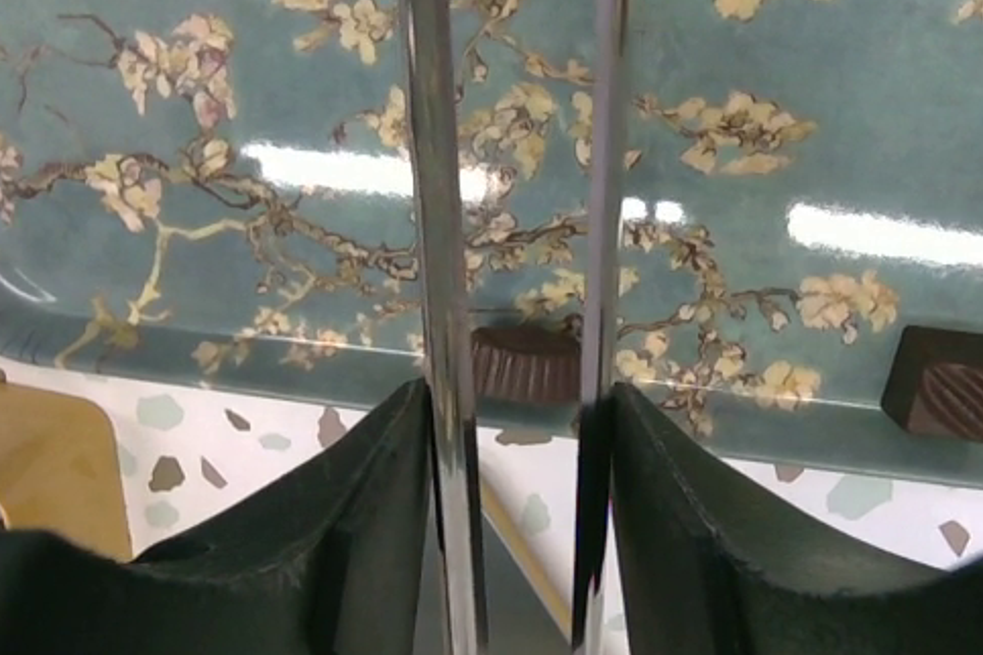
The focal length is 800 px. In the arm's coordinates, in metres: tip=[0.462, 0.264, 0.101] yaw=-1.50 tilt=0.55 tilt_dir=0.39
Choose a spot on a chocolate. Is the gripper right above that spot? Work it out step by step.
Chocolate: at (951, 383)
Going straight down, the gripper lands at: (577, 272)
Gap right in the picture ≈ 0.097 m
Gap up in the picture ≈ -0.020 m
Picture right, in the arm's axes = (cos(yaw), sin(yaw)) = (cos(-1.50), sin(-1.50)) = (0.071, -0.997)
Picture up, in the arm's axes = (-sin(yaw), cos(yaw)) = (0.997, 0.071)
Move = gap right × picture right + gap up × picture up = 0.097 × (0.071, -0.997) + (-0.020) × (0.997, 0.071) = (-0.013, -0.098) m
Target = tip + move = (0.462, 0.264) + (-0.013, -0.098) = (0.449, 0.166) m
Length of the move = √((-0.013)² + (-0.098)²) = 0.099 m
Lined up (within 0.02 m)? 0.099 ≥ 0.02, so no
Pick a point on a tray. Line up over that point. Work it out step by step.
Tray: at (137, 169)
Going straight down, the gripper lands at: (577, 272)
Gap right in the picture ≈ -0.131 m
Gap up in the picture ≈ 0.024 m
Picture right, in the arm's axes = (cos(yaw), sin(yaw)) = (cos(-1.50), sin(-1.50)) = (0.071, -0.997)
Picture up, in the arm's axes = (-sin(yaw), cos(yaw)) = (0.997, 0.071)
Move = gap right × picture right + gap up × picture up = -0.131 × (0.071, -0.997) + 0.024 × (0.997, 0.071) = (0.015, 0.132) m
Target = tip + move = (0.462, 0.264) + (0.015, 0.132) = (0.477, 0.396) m
Length of the move = √(0.015² + 0.132²) = 0.133 m
Lined up before the move (within 0.02 m)? 0.133 ≥ 0.02, so no
